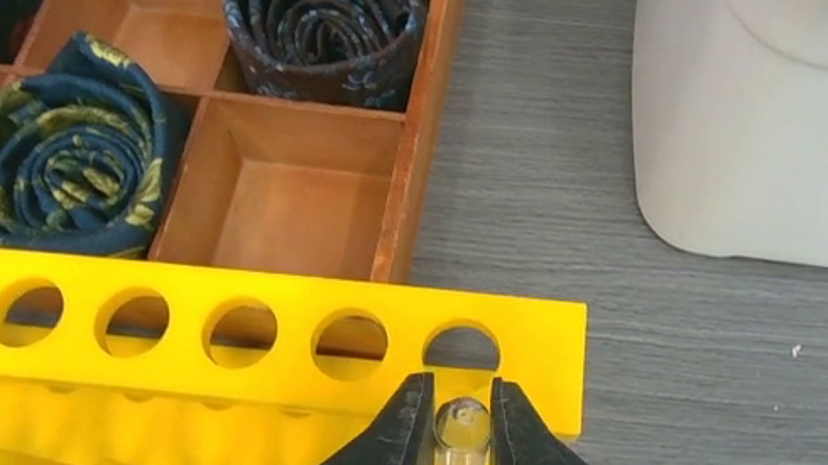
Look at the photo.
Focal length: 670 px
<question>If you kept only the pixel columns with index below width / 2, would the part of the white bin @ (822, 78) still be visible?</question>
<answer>no</answer>
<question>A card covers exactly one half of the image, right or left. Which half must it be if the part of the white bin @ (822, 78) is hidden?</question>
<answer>right</answer>
